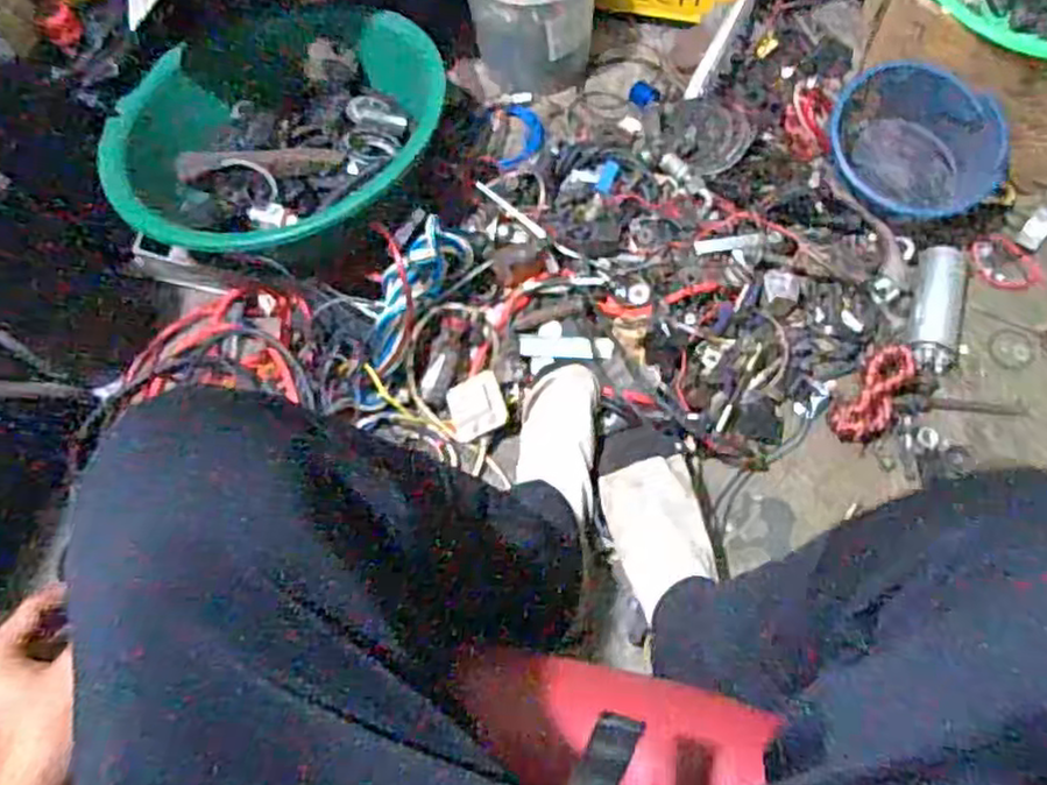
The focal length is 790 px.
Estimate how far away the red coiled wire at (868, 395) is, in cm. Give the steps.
Opposite edges: (910, 348), (842, 441)
Physical span ≈ 11.9 cm
Apparent span = √((910 − 842)² + (441 − 348)²) = 115 px
Depth = focal length × physical span / apparent span = 790 × 11.9 / 115 = 81.7 cm
